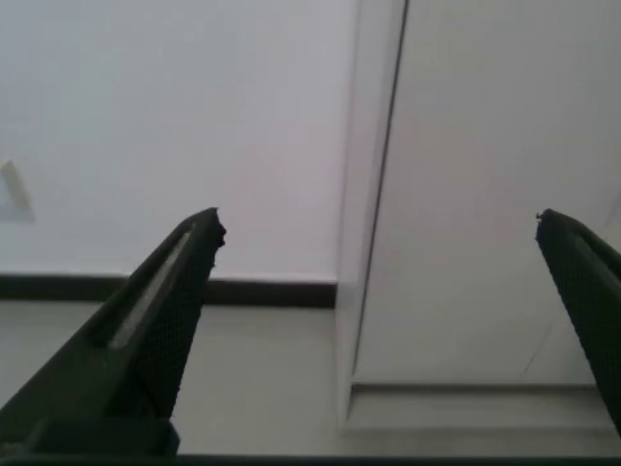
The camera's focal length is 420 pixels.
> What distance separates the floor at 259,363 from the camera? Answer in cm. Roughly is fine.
80 cm
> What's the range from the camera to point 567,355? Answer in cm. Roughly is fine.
62 cm
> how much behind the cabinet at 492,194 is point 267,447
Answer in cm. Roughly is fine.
23 cm
